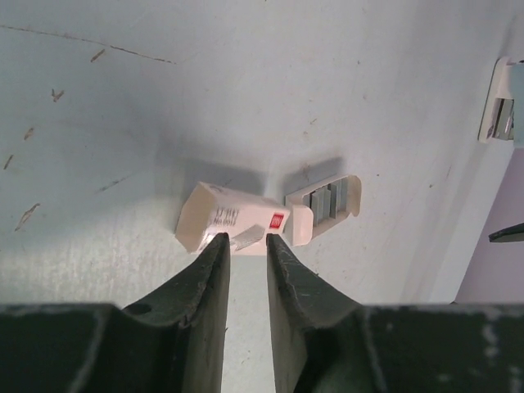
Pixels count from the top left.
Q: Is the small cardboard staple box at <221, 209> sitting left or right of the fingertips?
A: It's left for the small cardboard staple box at <221, 209>.
